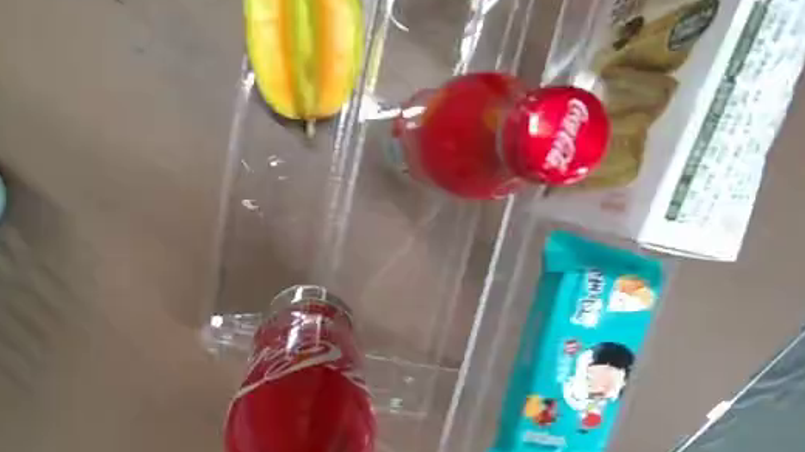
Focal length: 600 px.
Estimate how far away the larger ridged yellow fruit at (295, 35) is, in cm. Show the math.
Actual size: about 7.0 cm
Edge pixels: (246, 39), (363, 30)
Apparent size = sqrt((363 - 246)^2 + (39 - 30)^2) = 117 px
Distance = focal length * actual size / apparent size = 600 * 7.0 / 117 = 35.9 cm
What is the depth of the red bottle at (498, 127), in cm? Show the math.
Actual size: about 4.5 cm
Edge pixels: (498, 73), (498, 195)
Apparent size = 195 - 73 = 122 px
Distance = focal length * actual size / apparent size = 600 * 4.5 / 122 = 22.1 cm
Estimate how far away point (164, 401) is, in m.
0.461
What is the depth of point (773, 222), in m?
0.456
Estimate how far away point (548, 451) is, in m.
0.286
